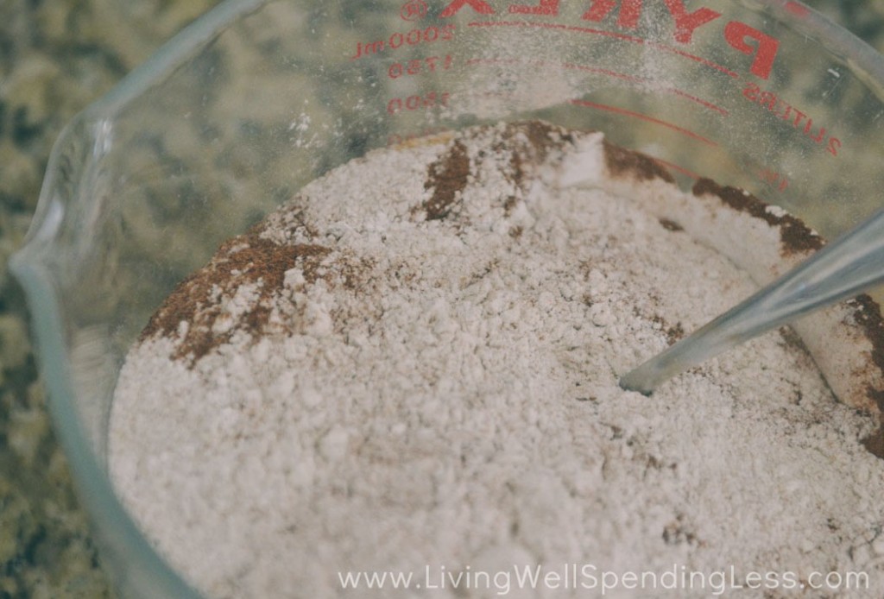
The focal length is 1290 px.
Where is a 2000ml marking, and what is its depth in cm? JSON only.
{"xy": [405, 40], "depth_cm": 29.1}
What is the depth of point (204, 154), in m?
0.277
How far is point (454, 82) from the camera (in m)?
0.299
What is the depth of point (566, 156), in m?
0.293
